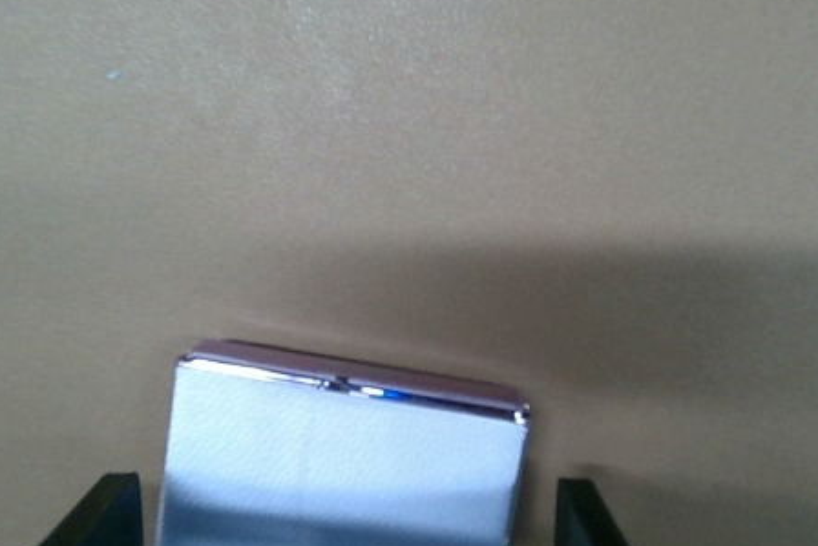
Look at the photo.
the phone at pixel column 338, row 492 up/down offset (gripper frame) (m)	up by 0.011
